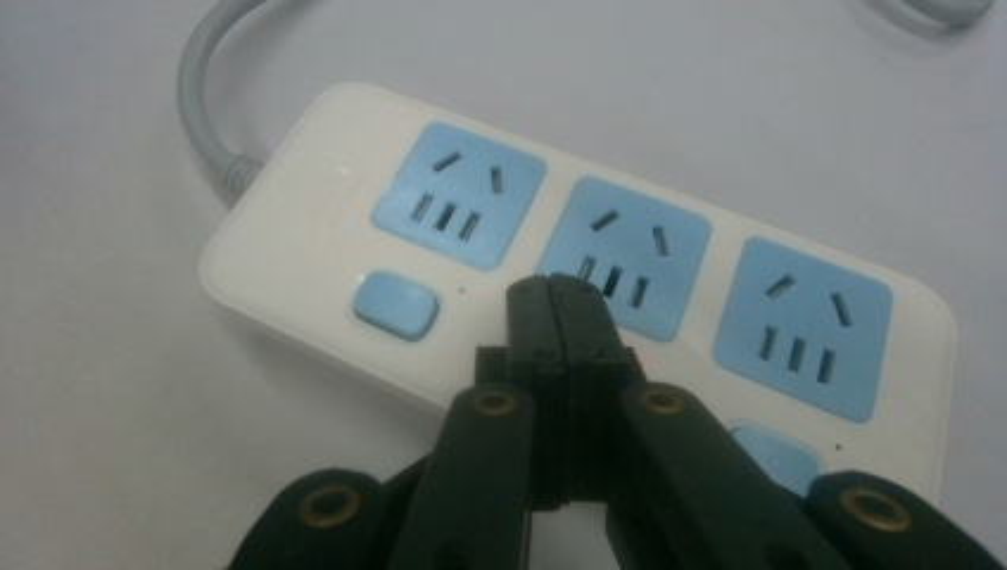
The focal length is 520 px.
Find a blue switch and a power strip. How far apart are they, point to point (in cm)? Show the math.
Blue switch: at (397, 305), depth ≈ 11.5 cm
Power strip: at (407, 207), depth ≈ 12.6 cm
Offset across the image ≈ 2.3 cm
Depth offset = 12.6 − 11.5 = 1.1 cm
Distance = √(offset across the image² + depth offset²) = √(2.3² + 1.1²) = 2.5 cm
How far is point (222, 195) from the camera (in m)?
0.163
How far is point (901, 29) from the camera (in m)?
0.188
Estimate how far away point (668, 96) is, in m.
0.177
